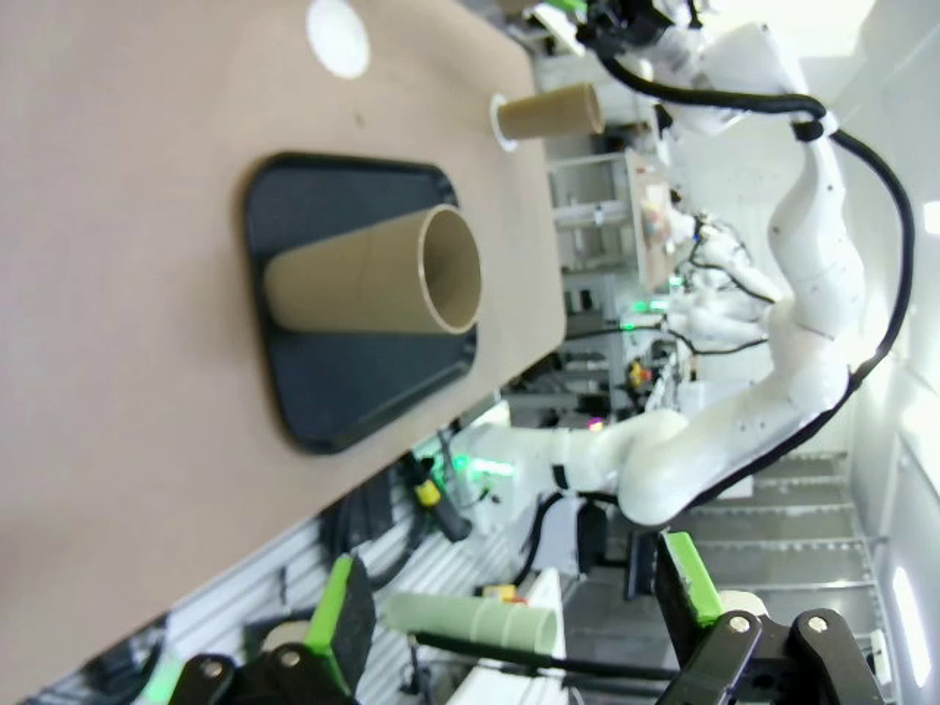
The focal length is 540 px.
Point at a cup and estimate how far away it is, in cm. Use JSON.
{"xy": [400, 275], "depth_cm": 32.3}
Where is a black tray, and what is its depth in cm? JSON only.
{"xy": [344, 385], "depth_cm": 48.7}
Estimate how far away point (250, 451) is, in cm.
38.8
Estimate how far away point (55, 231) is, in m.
0.247
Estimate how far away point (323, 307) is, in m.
0.371
